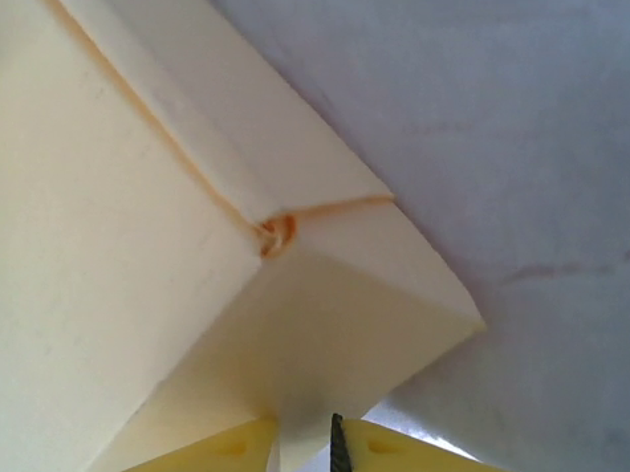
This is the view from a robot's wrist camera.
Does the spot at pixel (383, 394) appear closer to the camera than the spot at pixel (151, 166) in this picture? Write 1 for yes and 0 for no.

0

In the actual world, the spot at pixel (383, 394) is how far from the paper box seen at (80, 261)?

58 mm

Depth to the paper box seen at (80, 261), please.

82 mm

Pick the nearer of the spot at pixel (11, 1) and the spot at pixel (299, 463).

the spot at pixel (11, 1)

